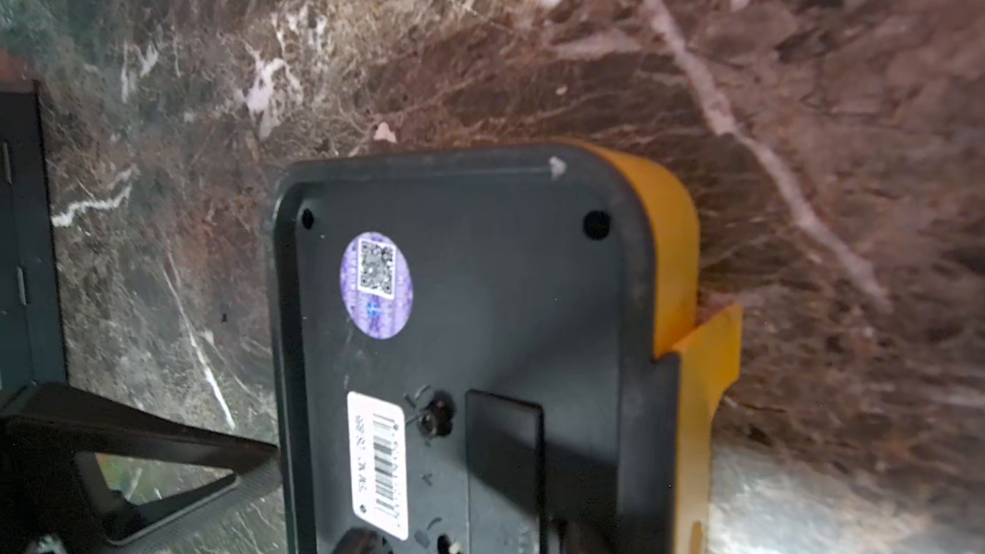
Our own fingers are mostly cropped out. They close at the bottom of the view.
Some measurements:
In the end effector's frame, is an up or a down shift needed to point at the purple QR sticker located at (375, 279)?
up
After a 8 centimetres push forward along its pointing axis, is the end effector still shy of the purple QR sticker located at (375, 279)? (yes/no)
No.
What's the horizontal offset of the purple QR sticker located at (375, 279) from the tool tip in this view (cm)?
left 2.1
